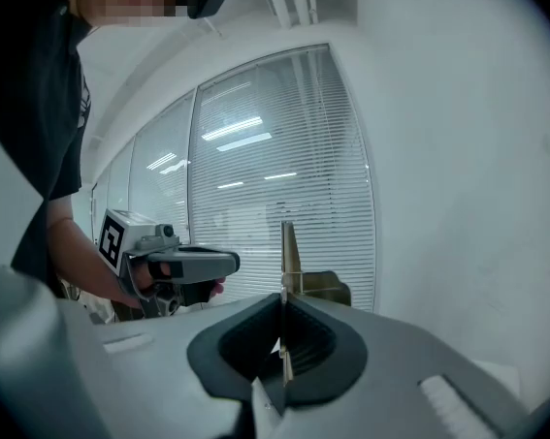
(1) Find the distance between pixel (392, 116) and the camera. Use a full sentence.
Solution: The camera sees pixel (392, 116) at a depth of 52.6 cm.
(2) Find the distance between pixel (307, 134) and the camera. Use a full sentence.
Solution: The camera sees pixel (307, 134) at a depth of 69.1 cm.
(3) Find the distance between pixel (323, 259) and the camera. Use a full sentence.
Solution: The camera sees pixel (323, 259) at a depth of 68.6 cm.
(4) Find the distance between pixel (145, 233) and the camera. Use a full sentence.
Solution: The camera sees pixel (145, 233) at a depth of 17.4 cm.
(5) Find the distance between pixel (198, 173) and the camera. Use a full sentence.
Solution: The camera sees pixel (198, 173) at a depth of 89.5 cm.
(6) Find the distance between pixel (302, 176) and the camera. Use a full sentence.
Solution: The camera sees pixel (302, 176) at a depth of 70.4 cm.
